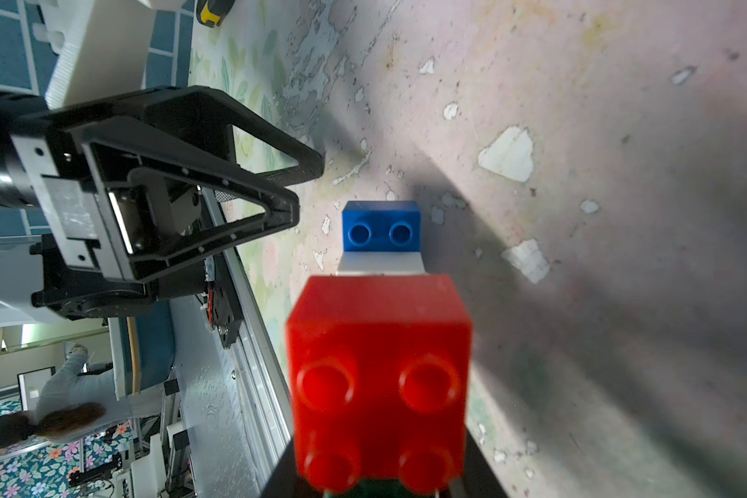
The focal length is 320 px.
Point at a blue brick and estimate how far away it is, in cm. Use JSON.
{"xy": [379, 224], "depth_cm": 12.7}
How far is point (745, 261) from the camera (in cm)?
7.5
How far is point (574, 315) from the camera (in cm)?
10.2
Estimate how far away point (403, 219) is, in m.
0.12
